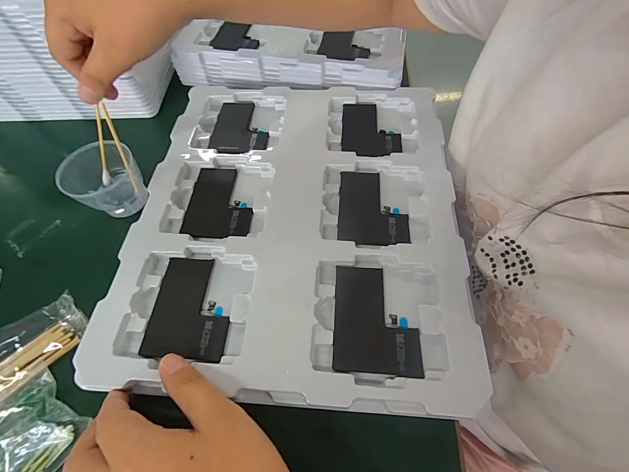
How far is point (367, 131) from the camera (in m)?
0.318
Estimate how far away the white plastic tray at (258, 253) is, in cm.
27.4
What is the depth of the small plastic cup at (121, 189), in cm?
29.0
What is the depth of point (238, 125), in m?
0.328
